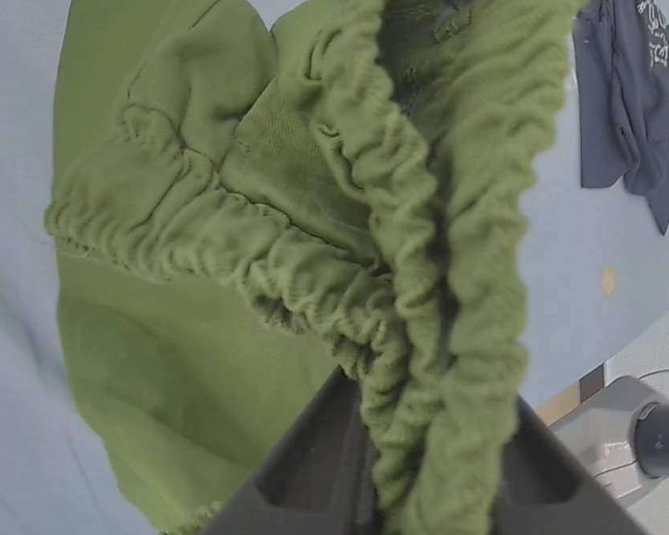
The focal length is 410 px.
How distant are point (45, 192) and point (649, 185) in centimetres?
58.8

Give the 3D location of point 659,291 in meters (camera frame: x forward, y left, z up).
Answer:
(0.462, -0.427, -0.060)

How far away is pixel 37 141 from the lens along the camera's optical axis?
0.225 meters

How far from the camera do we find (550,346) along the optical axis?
1.282 ft

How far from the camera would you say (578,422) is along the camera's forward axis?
418 mm

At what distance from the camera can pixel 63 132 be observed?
22.5 centimetres

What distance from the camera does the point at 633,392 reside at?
16.84 inches

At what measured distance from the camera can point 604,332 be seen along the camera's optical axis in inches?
16.63

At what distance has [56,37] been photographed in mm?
215

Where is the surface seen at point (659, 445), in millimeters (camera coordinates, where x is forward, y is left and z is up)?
(361, -325, -216)

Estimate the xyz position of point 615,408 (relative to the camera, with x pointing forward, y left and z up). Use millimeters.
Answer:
(416, -307, -183)

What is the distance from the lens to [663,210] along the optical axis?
0.442 metres

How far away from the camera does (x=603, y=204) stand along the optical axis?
1.319 feet
